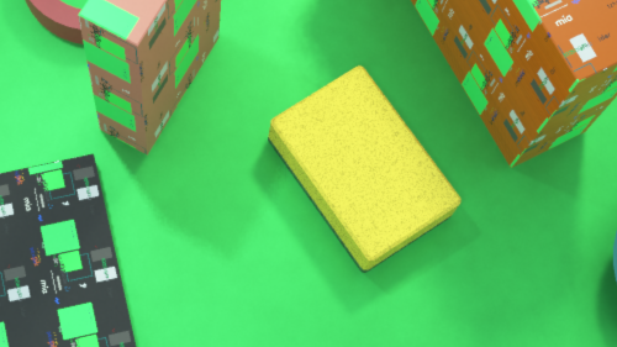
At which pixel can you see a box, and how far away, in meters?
[153,24], 0.658 meters

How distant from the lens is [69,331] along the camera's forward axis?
750 mm

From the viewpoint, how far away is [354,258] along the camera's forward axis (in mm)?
797

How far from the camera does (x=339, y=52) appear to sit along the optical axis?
84.9 centimetres

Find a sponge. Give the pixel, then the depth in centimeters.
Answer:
(362, 168), 78.7 centimeters

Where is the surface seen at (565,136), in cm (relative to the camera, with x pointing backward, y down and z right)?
(-82.6, -2.4, 17.0)

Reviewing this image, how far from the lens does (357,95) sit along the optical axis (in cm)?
80.3

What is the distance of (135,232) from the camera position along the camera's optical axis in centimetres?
79.4

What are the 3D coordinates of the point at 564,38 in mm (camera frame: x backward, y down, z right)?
(-701, -75, 143)

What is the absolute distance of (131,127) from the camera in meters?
0.78

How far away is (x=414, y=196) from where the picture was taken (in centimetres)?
78.4

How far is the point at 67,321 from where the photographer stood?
0.75m
